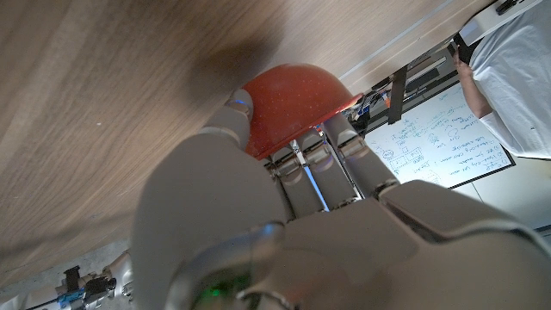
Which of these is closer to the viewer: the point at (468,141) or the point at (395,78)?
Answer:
The point at (395,78)
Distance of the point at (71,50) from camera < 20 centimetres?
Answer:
Yes
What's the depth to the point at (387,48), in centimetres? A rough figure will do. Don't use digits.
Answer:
Thirty-six centimetres
